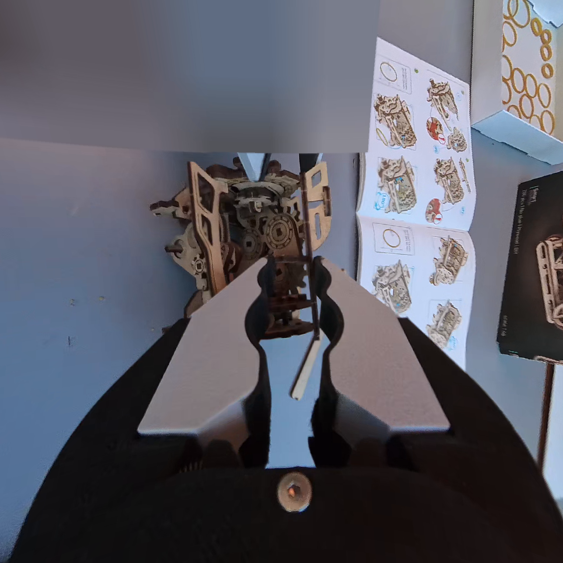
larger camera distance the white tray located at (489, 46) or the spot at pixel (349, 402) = white tray located at (489, 46)
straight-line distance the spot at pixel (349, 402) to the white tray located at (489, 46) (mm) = 383
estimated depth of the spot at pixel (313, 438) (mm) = 223
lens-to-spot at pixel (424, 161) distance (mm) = 257
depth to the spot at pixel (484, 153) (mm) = 306
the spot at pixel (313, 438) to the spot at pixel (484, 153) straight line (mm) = 333
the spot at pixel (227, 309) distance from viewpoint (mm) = 100
